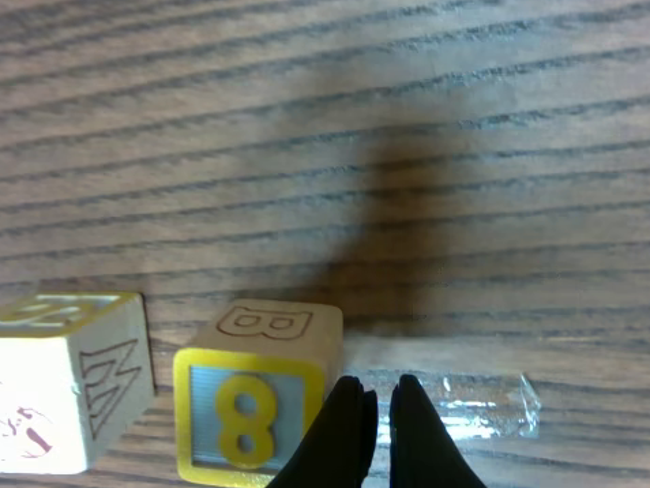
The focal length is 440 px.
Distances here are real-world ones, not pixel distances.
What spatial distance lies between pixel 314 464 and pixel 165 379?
0.074 metres

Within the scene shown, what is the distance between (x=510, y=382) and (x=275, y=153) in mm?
81

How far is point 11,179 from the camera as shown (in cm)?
11.9

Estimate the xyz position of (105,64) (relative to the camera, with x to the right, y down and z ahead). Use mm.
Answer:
(-51, -42, 109)

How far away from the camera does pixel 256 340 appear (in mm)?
94

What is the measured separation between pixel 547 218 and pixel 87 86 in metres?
0.113

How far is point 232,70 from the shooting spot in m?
0.104

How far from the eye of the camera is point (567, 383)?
106 millimetres

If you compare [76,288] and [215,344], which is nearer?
[215,344]

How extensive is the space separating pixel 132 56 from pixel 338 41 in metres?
0.049

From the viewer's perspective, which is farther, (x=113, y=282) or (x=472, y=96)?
(x=113, y=282)

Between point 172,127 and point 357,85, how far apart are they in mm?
45

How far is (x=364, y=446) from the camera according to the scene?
7.9 cm

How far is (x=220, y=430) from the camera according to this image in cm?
9.2

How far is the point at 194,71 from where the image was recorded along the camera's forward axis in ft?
0.347

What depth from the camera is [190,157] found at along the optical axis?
0.110m

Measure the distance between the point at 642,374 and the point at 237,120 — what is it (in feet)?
0.382

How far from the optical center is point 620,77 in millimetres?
90

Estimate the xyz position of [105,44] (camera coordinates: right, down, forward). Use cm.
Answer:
(-5.1, -4.7, 10.8)

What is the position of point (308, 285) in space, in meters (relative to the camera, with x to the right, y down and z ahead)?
(-0.004, 0.010, 0.112)
